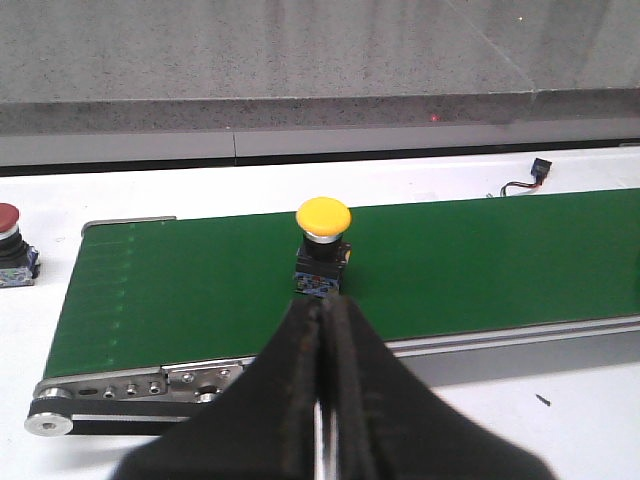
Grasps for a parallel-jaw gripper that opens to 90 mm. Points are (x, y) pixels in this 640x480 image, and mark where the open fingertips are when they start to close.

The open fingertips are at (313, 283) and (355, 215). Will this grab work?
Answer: Yes

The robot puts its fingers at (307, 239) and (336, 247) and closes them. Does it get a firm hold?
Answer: No

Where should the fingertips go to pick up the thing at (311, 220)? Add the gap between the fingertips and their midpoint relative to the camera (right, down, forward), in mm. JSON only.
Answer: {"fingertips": [[282, 232], [362, 254]], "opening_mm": 62, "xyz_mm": [1, 18, 353]}

